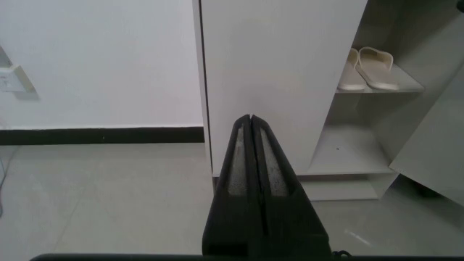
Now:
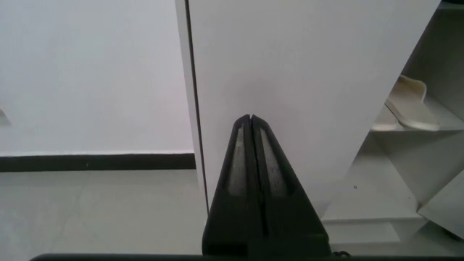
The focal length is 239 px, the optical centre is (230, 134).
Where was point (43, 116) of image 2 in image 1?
[68, 91]
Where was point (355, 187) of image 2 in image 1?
[338, 148]
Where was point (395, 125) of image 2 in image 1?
[363, 86]
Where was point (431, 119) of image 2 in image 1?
[393, 80]
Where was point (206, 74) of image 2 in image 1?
[216, 32]
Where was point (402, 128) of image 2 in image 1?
[371, 90]
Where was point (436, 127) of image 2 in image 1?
[397, 86]
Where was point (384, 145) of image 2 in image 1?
[364, 116]
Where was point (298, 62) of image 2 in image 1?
[281, 24]
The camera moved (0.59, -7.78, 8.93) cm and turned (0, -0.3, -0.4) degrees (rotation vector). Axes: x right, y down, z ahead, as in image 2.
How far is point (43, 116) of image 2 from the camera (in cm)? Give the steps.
Same point in image 1: (68, 91)
Lens distortion: small
Corrected for the turn = (68, 91) rotated by (0, 0.3, 0.4) degrees = (70, 90)
Shift in x = 70 - 43 = 27 px
Pixels from centre = 70 - 230 = -160 px
Depth = (focal length * move right - pixels from centre * move ahead) / shift = (239 * 0.59 - (-160) * 8.93) / 27 = (141.01 - (-1428.8)) / 27 = 1569.81 / 27 = 58.1 cm
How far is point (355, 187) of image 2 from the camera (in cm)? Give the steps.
Same point in image 1: (338, 148)
Lens distortion: small
Corrected for the turn = (338, 148) rotated by (0, 0.3, 0.4) degrees = (339, 149)
Shift in y = 149 - 187 = -38 px
Pixels from centre = 149 - 134 = 15 px
Depth = (focal length * move down - pixels from centre * move ahead) / shift = (239 * (-7.78) - 15 * 8.93) / (-38) = (-1859.42 - 133.95) / (-38) = -1993.37 / (-38) = 52.5 cm
